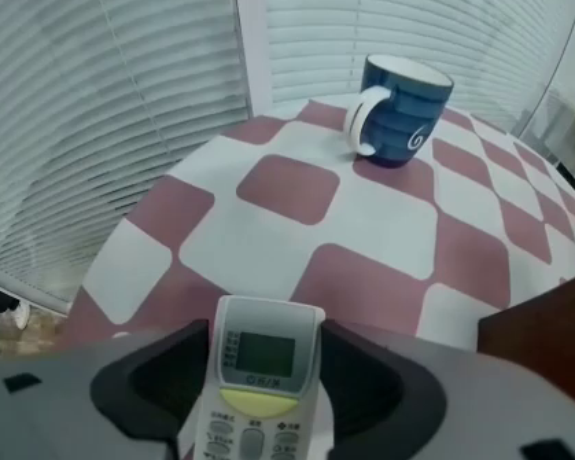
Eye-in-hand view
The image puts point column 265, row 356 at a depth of 8.4 cm.
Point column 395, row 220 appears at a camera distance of 17.1 cm.
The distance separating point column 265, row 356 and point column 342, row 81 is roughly 37.6 cm.
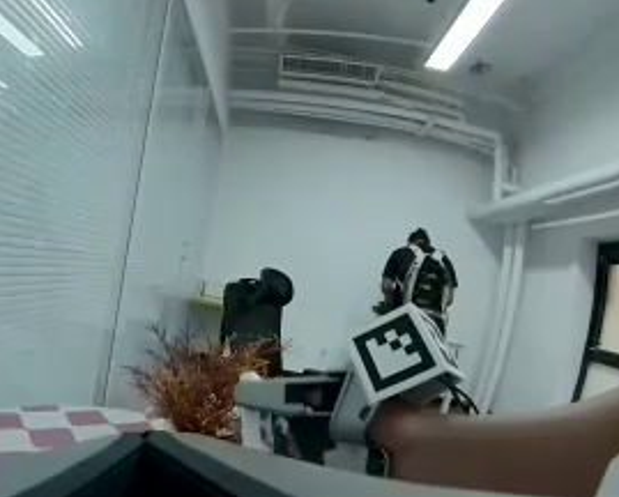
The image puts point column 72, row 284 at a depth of 82.4 cm.
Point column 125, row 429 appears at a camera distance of 57.3 cm.
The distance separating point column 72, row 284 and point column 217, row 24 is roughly 232.7 cm.
